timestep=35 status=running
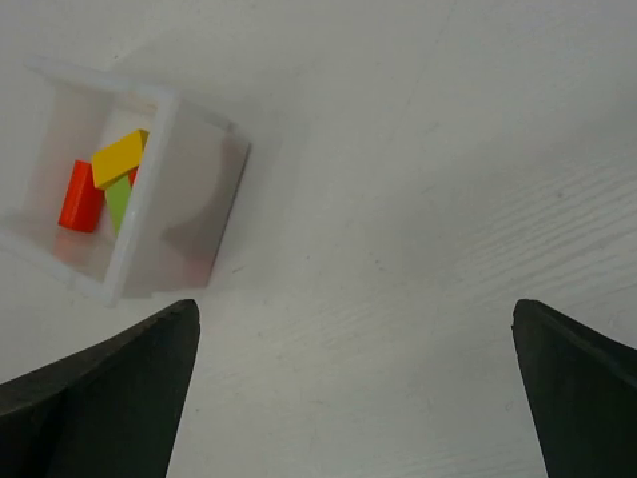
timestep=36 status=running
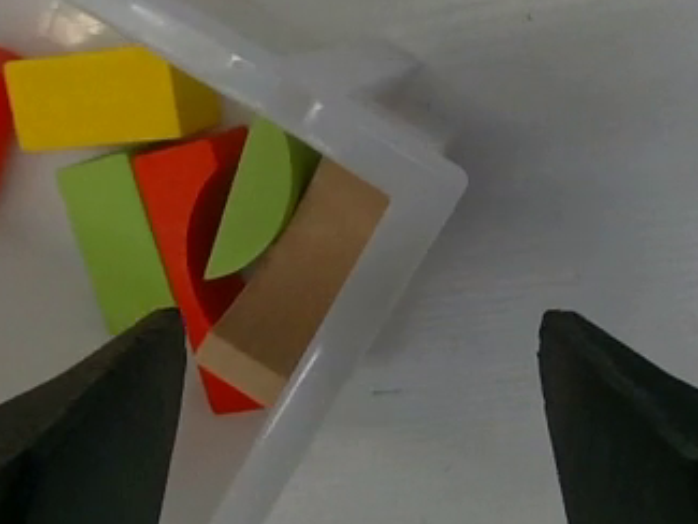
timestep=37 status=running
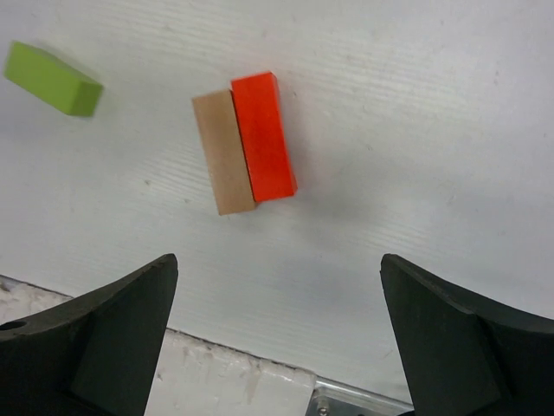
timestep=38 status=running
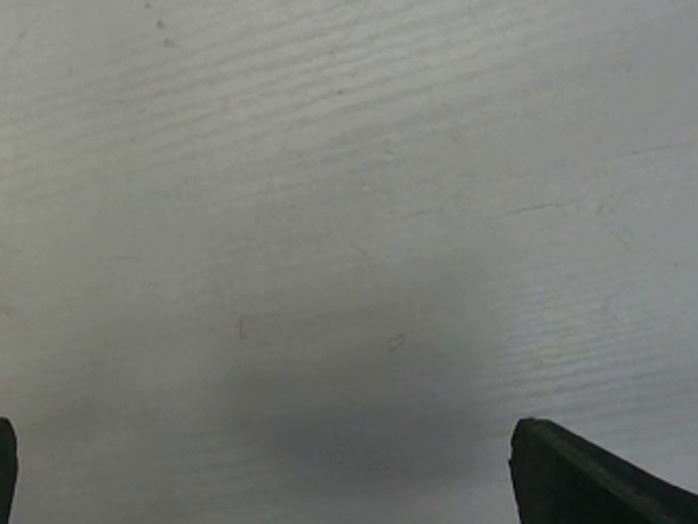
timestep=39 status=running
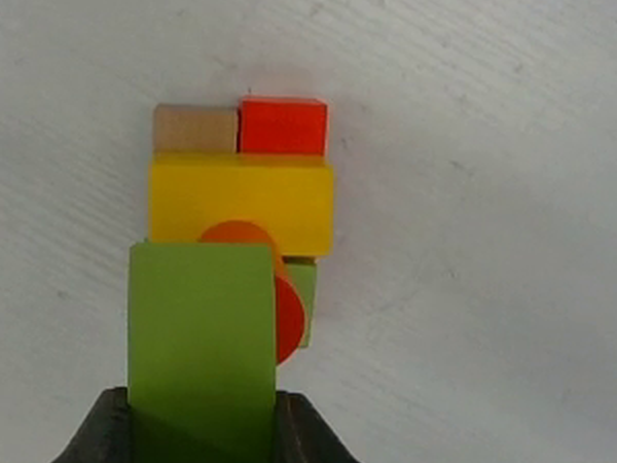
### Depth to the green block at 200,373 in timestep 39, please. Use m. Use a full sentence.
In camera coordinates, the green block at 200,373 in timestep 39 has a depth of 0.132 meters.

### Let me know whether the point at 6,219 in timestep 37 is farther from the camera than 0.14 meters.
Yes.

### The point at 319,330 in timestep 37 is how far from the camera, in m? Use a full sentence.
The point at 319,330 in timestep 37 is at a depth of 0.254 meters.

